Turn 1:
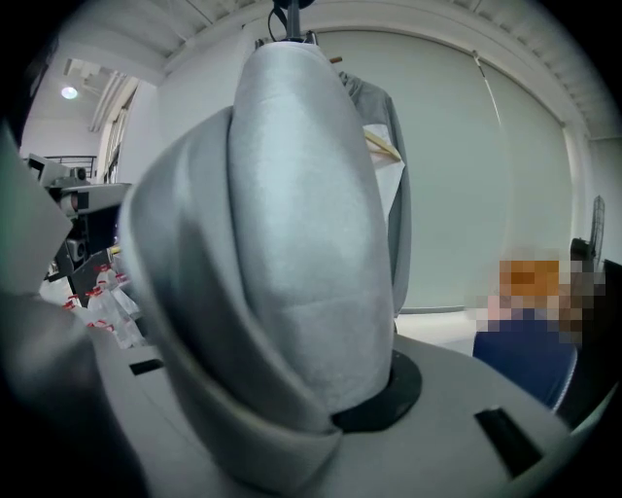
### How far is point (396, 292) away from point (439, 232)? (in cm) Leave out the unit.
62.6

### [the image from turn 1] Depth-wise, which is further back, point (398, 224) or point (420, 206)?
point (420, 206)

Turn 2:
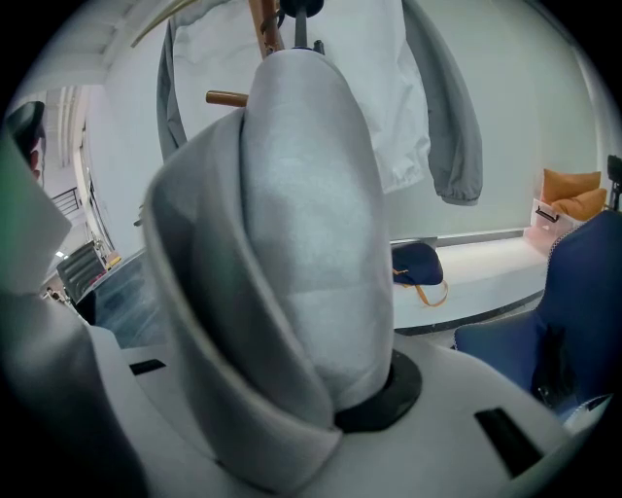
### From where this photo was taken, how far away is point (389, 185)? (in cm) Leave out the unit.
18.8

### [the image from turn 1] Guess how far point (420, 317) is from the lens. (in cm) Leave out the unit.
82.7

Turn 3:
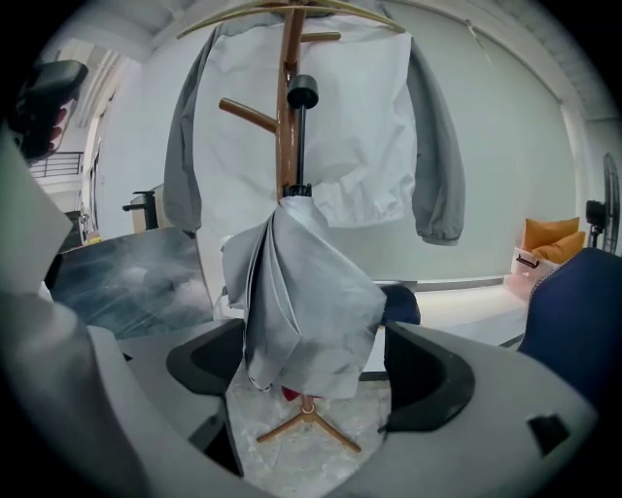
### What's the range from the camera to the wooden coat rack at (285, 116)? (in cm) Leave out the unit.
14.2

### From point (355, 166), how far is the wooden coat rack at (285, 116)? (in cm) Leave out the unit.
11.4

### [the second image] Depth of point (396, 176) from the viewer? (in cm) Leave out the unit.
17.8

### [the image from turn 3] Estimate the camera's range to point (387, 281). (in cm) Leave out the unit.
62.9

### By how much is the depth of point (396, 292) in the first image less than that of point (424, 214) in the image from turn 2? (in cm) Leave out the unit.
16.0

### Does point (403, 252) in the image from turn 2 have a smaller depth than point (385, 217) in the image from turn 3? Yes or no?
No

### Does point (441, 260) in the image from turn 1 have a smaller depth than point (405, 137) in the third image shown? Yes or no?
No

